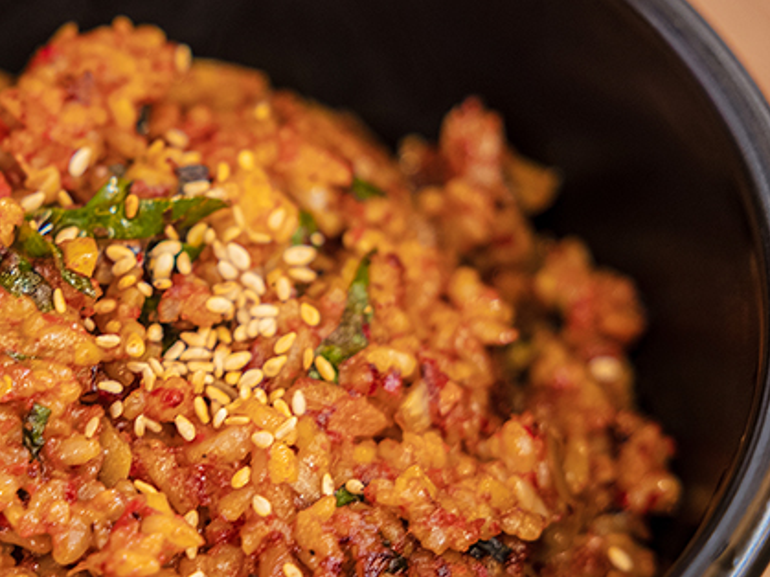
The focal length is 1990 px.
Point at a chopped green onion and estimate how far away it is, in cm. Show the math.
Position in the image: (136, 225)
Endpoints: (37, 215), (228, 204)
Span in pixels = √((228 - 37)² + (215 - 204)²) = 191 px
Physical span ≈ 2.4 cm
Distance from the camera = focal length · physical span / span in pixels = 1990 · 2.4 / 191 = 25.0 cm
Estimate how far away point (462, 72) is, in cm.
28.8
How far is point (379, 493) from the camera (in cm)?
24.0
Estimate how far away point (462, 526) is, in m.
0.240
